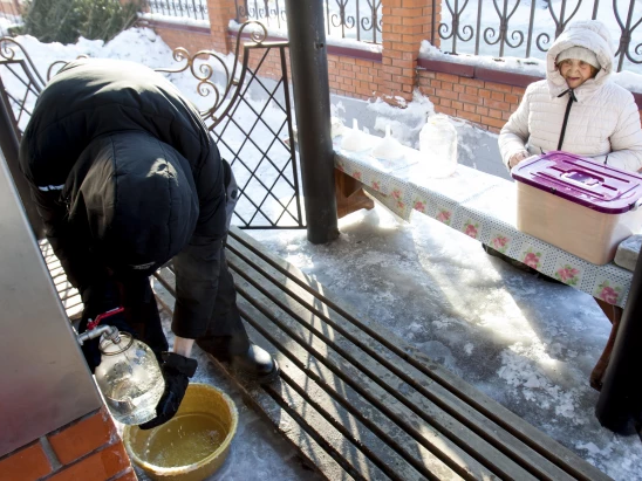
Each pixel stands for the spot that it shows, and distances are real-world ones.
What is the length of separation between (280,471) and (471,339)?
1.23 metres

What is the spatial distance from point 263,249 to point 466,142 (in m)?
2.50

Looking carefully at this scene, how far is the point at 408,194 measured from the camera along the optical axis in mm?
2996

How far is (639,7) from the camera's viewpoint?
28.4 feet

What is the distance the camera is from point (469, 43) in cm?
837

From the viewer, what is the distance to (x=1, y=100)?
333cm

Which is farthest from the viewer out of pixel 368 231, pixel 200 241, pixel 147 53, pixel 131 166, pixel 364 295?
pixel 147 53

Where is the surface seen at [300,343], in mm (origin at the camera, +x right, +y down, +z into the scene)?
(-102, 517, 2556)

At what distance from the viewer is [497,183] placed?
287cm

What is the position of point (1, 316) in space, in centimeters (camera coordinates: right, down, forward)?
(-44, 10, 71)

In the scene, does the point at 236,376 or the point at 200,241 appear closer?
the point at 200,241

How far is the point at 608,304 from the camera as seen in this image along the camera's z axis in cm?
232

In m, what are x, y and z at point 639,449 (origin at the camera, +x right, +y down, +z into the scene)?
(1.31, 0.87, 2.07)

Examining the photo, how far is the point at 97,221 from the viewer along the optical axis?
4.01ft

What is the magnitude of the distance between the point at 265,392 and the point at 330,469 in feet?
1.62

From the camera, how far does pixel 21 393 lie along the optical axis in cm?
77

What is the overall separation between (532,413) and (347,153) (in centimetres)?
195

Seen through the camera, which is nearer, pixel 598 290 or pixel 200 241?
pixel 200 241

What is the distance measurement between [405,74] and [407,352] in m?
3.39

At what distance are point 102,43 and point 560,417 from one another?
9549mm

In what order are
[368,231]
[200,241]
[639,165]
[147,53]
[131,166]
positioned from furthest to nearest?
1. [147,53]
2. [368,231]
3. [639,165]
4. [200,241]
5. [131,166]

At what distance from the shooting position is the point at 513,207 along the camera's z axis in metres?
2.59

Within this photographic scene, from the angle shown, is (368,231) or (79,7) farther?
(79,7)
